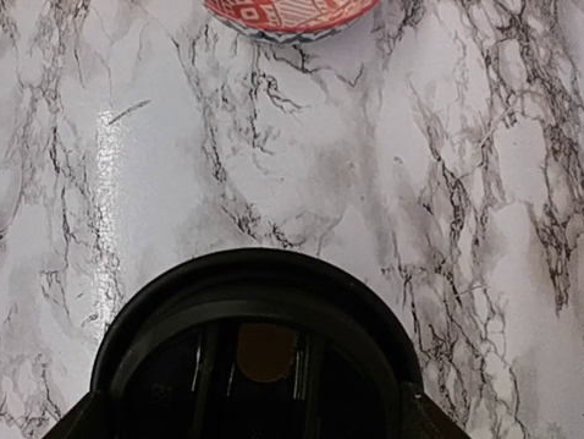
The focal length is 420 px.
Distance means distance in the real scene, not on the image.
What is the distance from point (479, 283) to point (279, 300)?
17.7 centimetres

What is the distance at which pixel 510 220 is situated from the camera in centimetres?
23.4

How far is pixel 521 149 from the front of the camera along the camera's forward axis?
0.789ft

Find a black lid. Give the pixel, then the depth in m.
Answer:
(257, 390), 0.097 m

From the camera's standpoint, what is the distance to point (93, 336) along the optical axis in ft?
0.70

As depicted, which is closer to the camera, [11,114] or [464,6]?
[11,114]

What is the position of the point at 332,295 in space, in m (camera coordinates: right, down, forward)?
(0.010, 0.018, 0.102)

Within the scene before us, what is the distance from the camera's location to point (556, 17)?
25.7 centimetres

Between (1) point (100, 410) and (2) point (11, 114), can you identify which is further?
(2) point (11, 114)

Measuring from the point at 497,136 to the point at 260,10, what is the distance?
0.543 ft

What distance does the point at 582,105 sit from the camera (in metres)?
0.25

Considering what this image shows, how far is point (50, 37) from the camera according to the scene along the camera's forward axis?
237 millimetres

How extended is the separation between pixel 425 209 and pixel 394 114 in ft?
0.19

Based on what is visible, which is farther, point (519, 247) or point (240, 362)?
point (519, 247)

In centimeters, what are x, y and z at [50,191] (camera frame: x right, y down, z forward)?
(-14.4, -1.6, 22.3)

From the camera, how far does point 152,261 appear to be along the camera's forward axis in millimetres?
221

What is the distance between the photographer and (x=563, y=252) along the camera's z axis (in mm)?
233

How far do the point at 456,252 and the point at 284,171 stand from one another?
0.11 m
